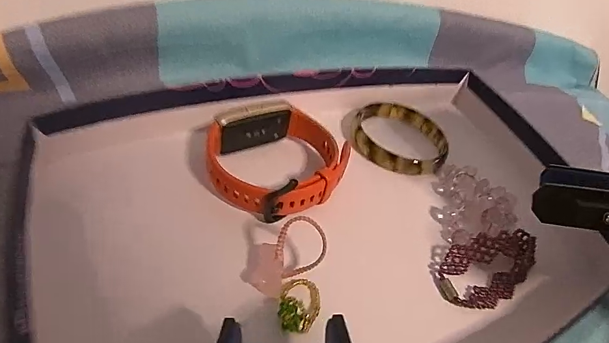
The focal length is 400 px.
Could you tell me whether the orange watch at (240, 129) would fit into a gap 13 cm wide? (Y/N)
Y
